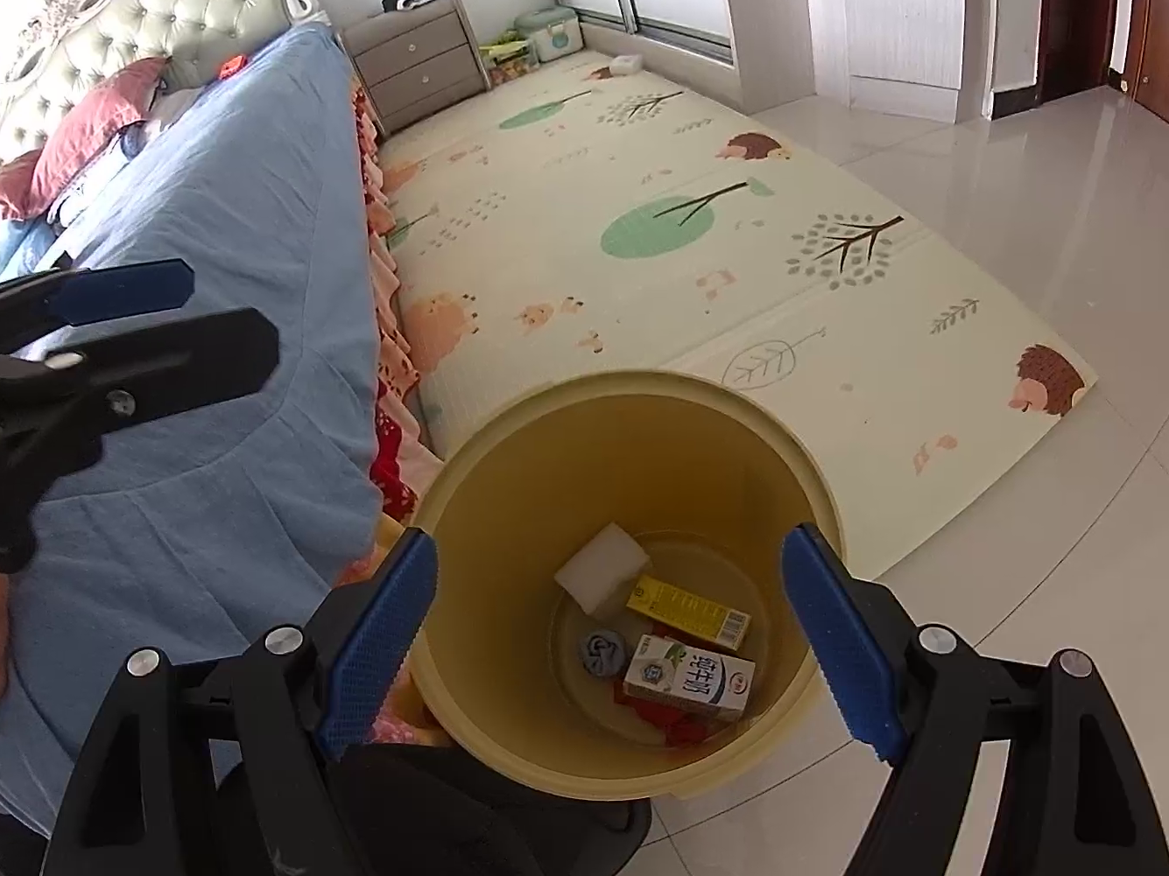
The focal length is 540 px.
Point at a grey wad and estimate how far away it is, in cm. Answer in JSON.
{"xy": [600, 655], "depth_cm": 49.0}
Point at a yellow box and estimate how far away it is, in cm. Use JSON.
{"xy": [692, 613], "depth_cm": 48.7}
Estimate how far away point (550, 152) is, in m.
1.21
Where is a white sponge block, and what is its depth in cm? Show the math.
Location: (603, 566)
Edge pixels: (575, 600), (637, 542)
Size in pixels = √((637 − 575)² + (600 − 542)²) = 85 px
Physical size ≈ 8.4 cm
Depth = focal length × physical size ÷ size in pixels = 540 × 8.4 ÷ 85 = 53.4 cm
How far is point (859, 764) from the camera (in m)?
0.40
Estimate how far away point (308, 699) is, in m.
0.06
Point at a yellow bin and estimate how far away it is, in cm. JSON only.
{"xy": [521, 468], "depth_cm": 42.2}
